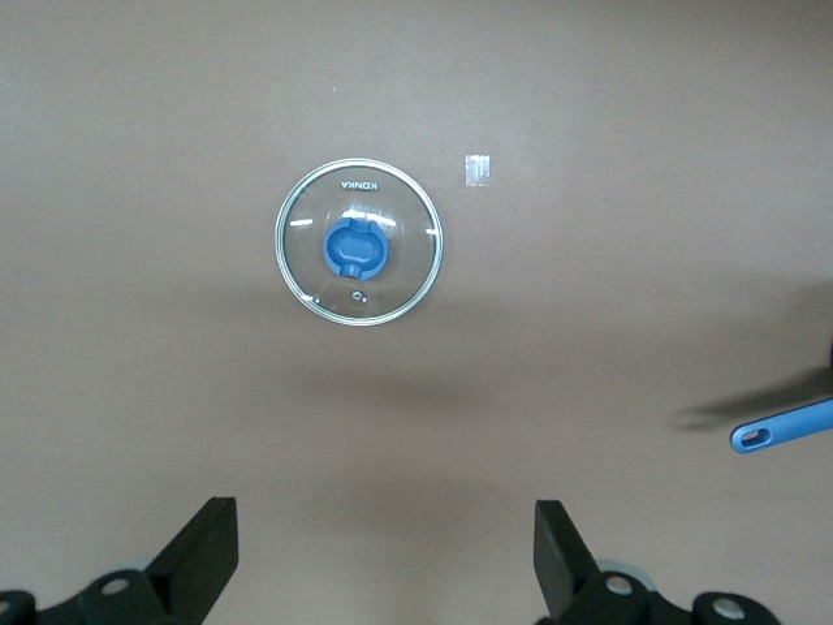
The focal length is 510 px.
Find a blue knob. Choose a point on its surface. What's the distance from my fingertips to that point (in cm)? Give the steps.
Where the fingertips would meet: at (388, 509), depth ~ 16.4 cm
Blue knob: at (354, 241), depth ~ 47.5 cm
Ahead = object depth - fingertip depth = 47.5 - 16.4 = 31.1 cm
Right of the fingertips ~ -5.2 cm
Down from the fingertips ~ -13.4 cm
Distance = sqrt(ahead**2 + right**2 + down**2) = sqrt(31.1**2 + (-5.2)**2 + (-13.4)**2) = 34.3 cm
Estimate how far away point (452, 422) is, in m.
0.571
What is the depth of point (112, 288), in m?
0.527
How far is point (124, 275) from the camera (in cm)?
52.5
